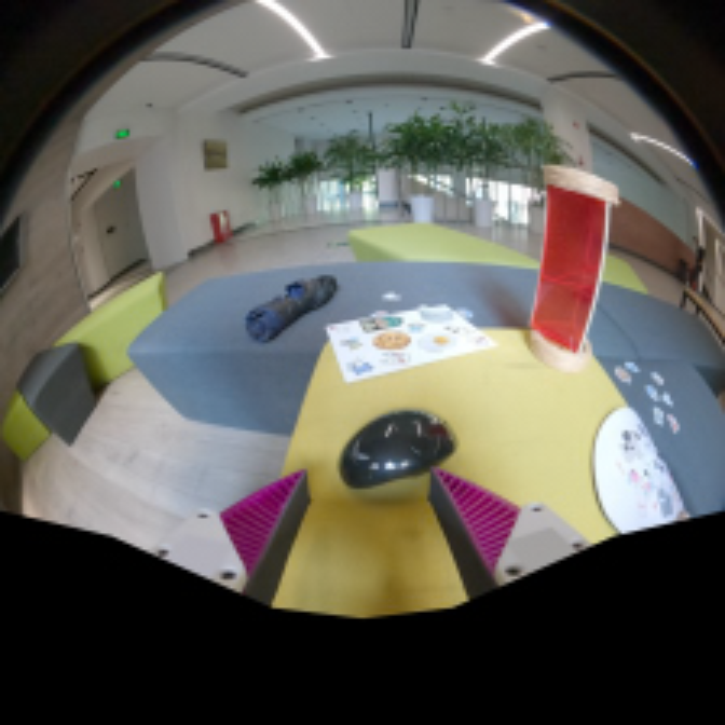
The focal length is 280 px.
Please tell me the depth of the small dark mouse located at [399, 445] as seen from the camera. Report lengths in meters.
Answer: 0.212 m.
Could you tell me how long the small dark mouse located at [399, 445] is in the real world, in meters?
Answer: 0.091 m.
